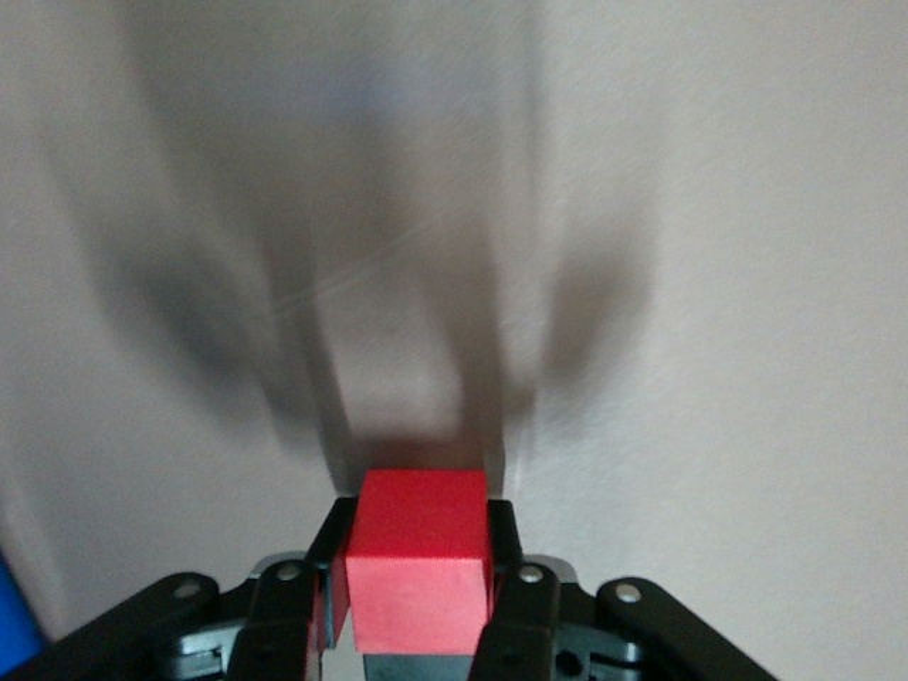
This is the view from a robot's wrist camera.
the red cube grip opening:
33 millimeters.
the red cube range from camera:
127 millimeters.
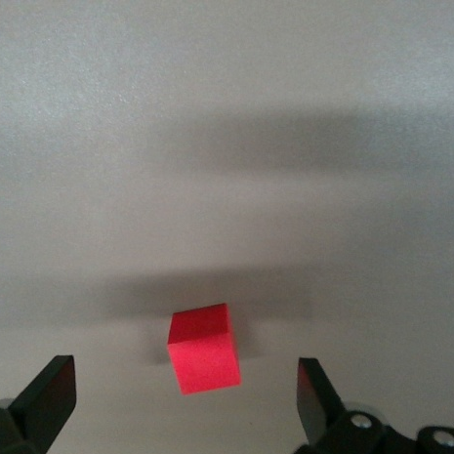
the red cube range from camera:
192 millimeters.
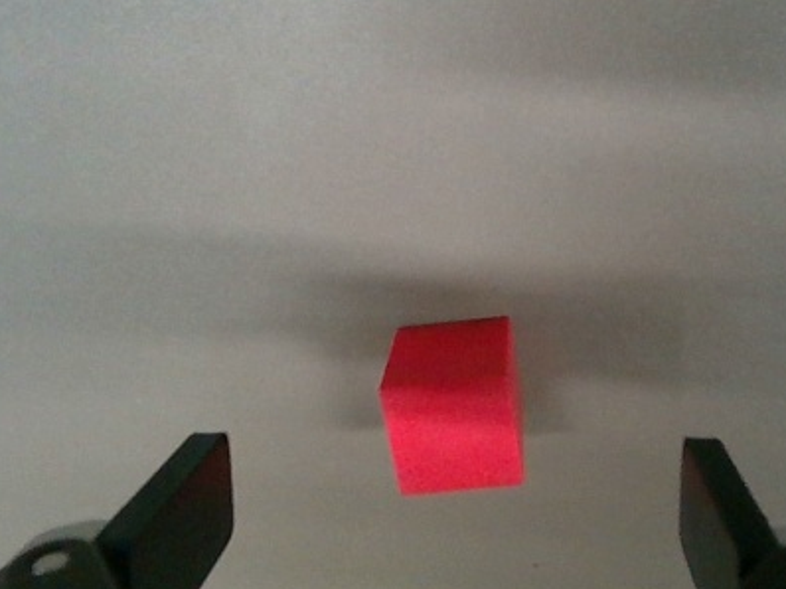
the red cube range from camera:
191 millimeters.
